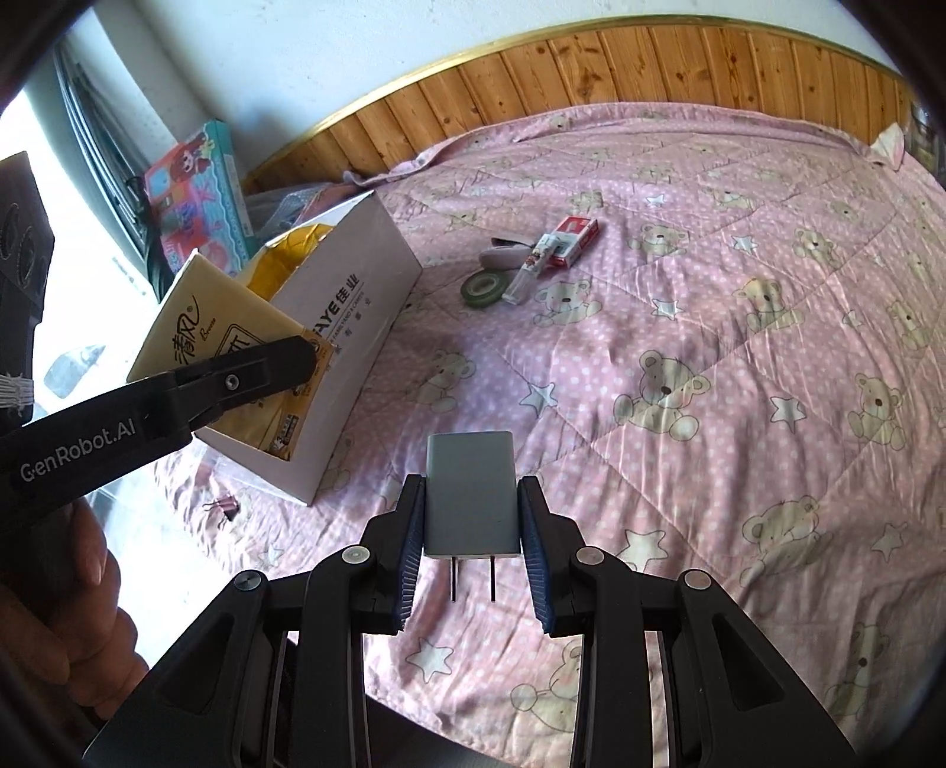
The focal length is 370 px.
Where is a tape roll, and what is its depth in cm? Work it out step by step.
Position in the image: (480, 289)
Endpoints: (461, 297), (509, 279)
Apparent span = √((509 − 461)² + (297 − 279)²) = 51 px
Physical span ≈ 5.1 cm
Depth = focal length × physical span ÷ apparent span = 370 × 5.1 ÷ 51 = 37.0 cm
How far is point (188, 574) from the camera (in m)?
0.303
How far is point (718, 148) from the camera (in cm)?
37.0
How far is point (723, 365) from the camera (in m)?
0.207
